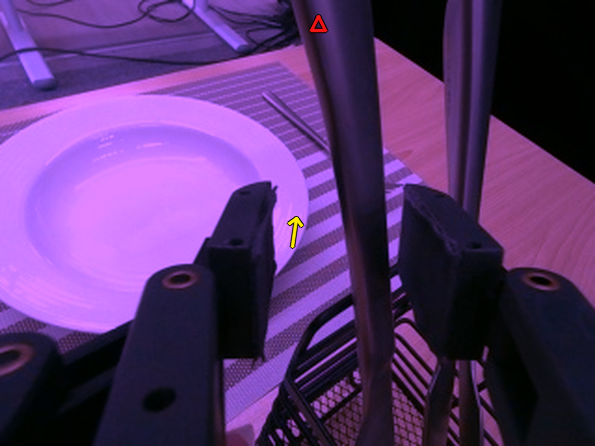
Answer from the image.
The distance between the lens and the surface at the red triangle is 6.7 centimetres.
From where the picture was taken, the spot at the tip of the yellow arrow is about 27.4 centimetres away.
